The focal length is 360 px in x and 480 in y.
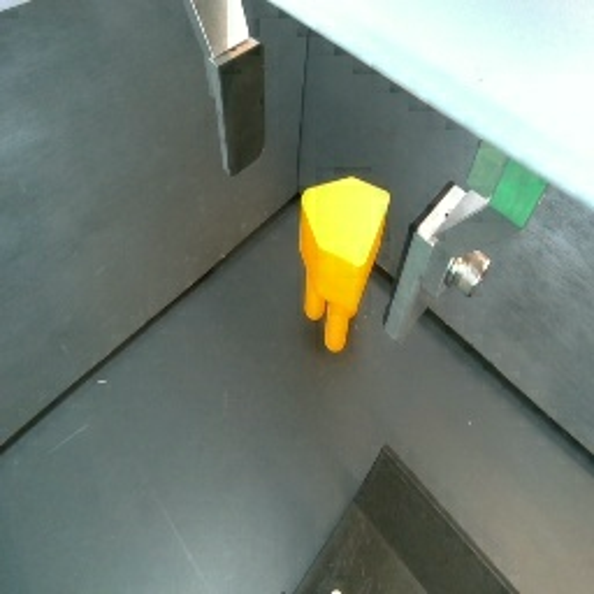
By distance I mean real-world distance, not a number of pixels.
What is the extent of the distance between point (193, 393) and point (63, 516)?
0.365ft

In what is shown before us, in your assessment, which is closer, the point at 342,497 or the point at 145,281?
the point at 342,497

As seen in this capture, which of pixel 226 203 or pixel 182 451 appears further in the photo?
pixel 226 203

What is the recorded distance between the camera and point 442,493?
0.888 feet

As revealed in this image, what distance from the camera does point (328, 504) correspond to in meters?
0.266

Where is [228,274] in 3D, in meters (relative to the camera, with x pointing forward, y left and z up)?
(0.365, 0.061, 0.019)

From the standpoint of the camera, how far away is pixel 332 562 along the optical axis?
9.55 inches

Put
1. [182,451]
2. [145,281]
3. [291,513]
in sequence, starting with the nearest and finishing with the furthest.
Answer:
1. [291,513]
2. [182,451]
3. [145,281]

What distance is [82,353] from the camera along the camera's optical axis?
0.303m

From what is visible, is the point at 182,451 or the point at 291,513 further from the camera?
the point at 182,451

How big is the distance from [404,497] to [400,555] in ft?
0.102

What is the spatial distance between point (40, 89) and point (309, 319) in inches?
10.25

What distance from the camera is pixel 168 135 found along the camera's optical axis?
333 millimetres

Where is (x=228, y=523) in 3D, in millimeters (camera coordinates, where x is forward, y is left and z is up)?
(260, 44, -121)

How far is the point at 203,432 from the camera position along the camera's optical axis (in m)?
0.290

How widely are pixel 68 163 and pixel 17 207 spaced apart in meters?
0.045

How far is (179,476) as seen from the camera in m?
0.274

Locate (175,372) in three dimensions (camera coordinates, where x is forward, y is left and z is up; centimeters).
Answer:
(31.4, 9.9, -4.7)

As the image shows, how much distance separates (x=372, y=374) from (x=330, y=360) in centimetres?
3.7

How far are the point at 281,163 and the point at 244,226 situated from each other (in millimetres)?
70

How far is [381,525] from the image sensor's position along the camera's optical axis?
0.250 metres

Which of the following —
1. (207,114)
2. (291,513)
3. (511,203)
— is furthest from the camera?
(207,114)

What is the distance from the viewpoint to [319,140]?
1.301 feet
